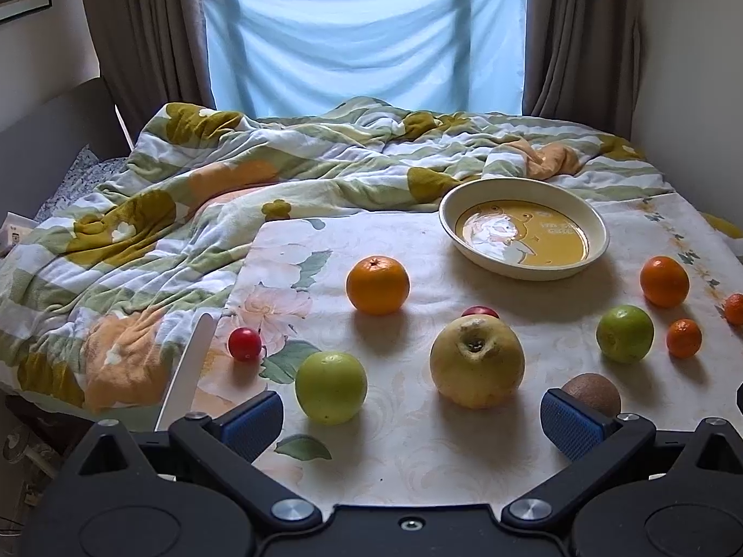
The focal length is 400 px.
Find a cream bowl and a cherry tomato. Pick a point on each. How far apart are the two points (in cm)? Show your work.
Cream bowl: at (479, 192), depth: about 50.7 cm
Cherry tomato: at (244, 343), depth: about 32.9 cm
Gap in the image plane: about 29.3 cm
Depth gap = 50.7 - 32.9 = 17.8 cm
Distance = sqrt(gap in the image plane^2 + depth gap^2) = sqrt(29.3^2 + 17.8^2) = 34.3 cm
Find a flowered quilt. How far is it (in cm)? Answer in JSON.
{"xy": [88, 316], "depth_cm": 63.5}
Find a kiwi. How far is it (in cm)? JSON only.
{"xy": [593, 389], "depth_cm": 26.8}
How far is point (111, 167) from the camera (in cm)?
101.1
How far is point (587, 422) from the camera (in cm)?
10.6
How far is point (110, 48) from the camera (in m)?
1.004
